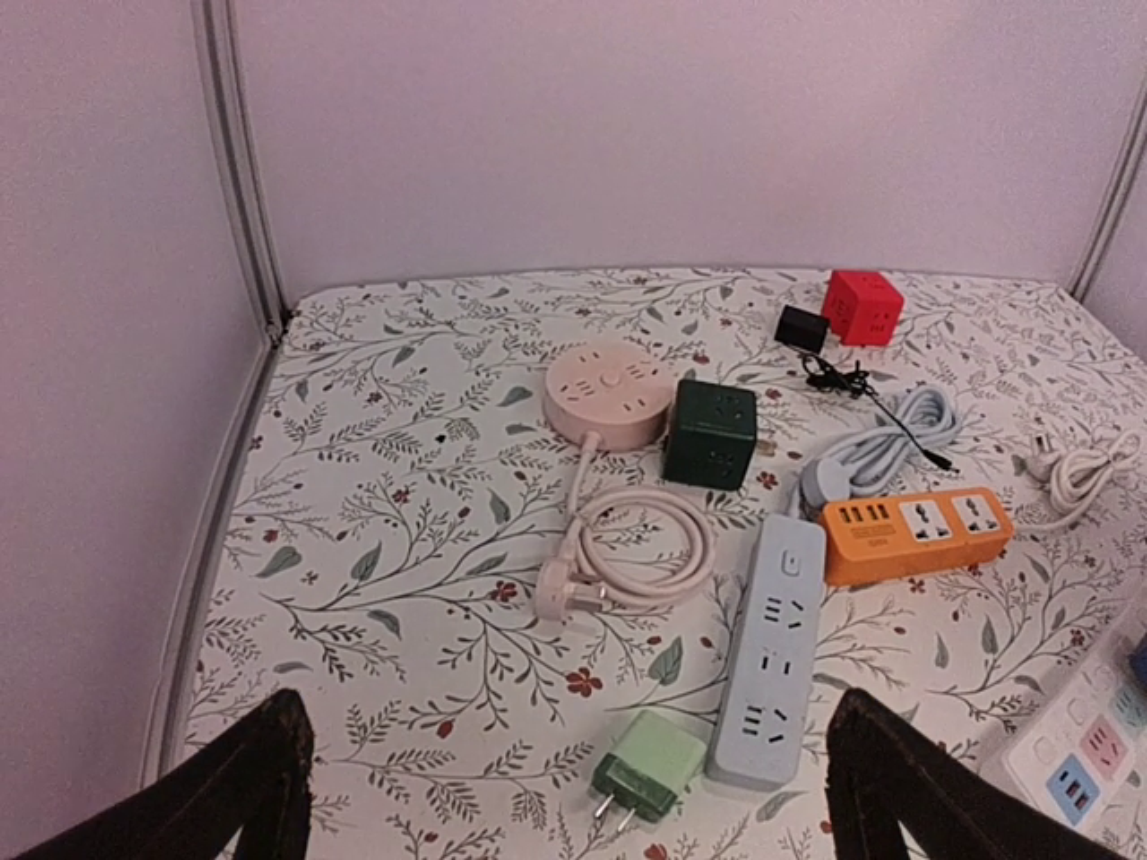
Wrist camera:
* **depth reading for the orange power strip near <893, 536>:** 0.358 m
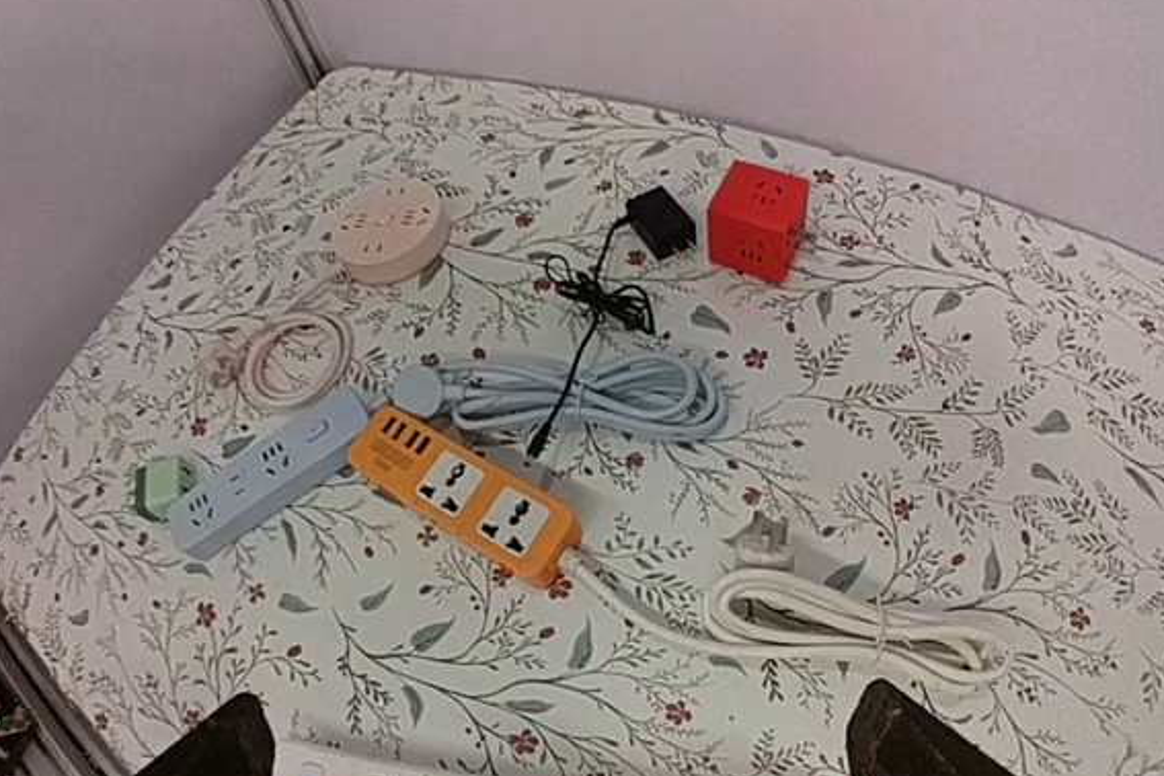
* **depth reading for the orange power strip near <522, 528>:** 0.400 m
